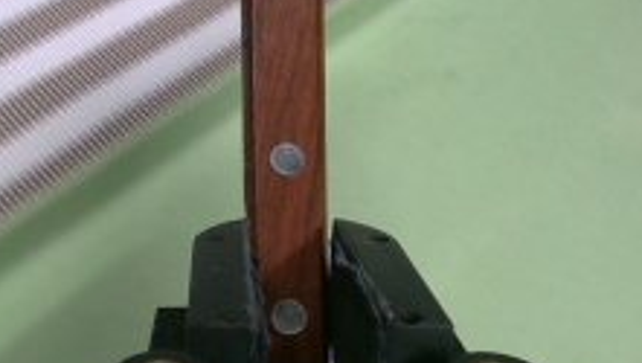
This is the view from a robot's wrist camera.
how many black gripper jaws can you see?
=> two of them
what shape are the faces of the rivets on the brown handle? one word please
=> round
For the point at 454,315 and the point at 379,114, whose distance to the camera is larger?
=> the point at 379,114
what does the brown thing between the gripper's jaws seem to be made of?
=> it looks like it's made of wood with metal rivets in it.
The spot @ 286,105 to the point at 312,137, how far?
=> 0.6cm
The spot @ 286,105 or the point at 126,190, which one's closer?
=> the spot @ 286,105
